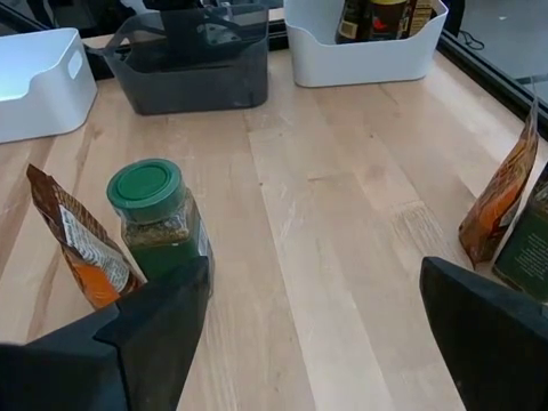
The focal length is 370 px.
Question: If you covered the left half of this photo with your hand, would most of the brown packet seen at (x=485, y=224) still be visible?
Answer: yes

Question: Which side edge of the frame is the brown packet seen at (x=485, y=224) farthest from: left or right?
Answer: left

